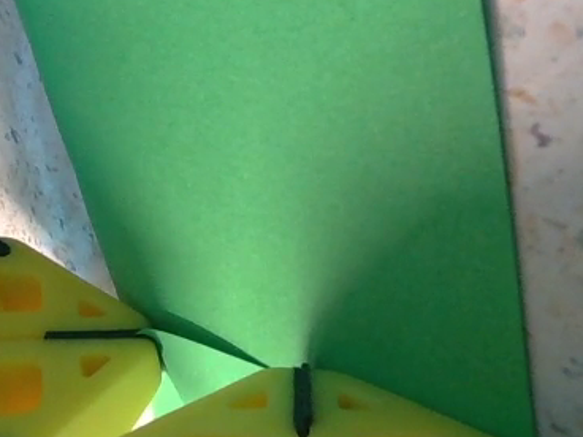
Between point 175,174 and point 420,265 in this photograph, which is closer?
point 420,265

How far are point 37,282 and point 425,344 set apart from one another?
0.283 feet

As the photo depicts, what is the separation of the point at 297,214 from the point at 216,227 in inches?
0.84

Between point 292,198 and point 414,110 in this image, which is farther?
point 292,198

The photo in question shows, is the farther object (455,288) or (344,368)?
(344,368)

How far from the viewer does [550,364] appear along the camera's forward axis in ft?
0.208

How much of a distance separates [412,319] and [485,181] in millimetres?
22

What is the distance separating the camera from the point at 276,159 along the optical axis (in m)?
0.084

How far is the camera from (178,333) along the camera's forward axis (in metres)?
0.126

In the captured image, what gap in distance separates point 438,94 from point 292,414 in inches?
1.64

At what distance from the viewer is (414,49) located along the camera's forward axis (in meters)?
0.061

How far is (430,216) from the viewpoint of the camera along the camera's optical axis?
0.068 metres

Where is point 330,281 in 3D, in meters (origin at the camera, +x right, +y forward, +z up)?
(0.005, 0.084, -0.008)

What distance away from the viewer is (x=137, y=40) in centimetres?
9.9

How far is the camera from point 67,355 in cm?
11.7

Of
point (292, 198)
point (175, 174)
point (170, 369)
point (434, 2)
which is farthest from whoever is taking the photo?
point (170, 369)

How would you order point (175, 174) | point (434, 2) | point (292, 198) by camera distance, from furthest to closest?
point (175, 174)
point (292, 198)
point (434, 2)

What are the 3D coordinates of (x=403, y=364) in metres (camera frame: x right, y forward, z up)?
(0.014, 0.079, -0.018)

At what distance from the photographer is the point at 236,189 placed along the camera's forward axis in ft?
0.305

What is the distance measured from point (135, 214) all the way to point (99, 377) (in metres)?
0.031

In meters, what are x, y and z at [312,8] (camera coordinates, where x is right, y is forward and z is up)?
(0.002, 0.069, 0.024)

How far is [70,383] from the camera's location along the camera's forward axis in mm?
114
